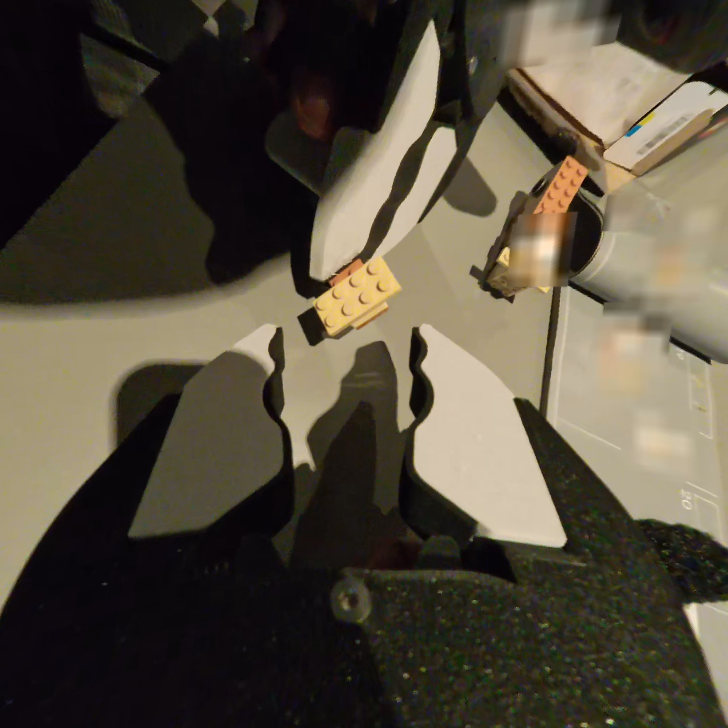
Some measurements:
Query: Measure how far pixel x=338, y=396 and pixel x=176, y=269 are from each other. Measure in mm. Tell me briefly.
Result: Roughly 90 mm in a straight line.
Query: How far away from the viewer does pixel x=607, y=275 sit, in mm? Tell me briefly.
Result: The camera is 215 mm from pixel x=607, y=275.
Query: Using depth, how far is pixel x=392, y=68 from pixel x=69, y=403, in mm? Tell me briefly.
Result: It comes to 157 mm.
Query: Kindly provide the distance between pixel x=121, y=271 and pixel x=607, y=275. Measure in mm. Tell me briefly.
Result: About 254 mm.
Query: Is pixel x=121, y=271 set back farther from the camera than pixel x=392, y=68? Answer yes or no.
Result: yes
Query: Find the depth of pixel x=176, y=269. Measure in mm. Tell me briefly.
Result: The depth is 151 mm.
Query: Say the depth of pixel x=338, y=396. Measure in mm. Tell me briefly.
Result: Somewhere near 161 mm.
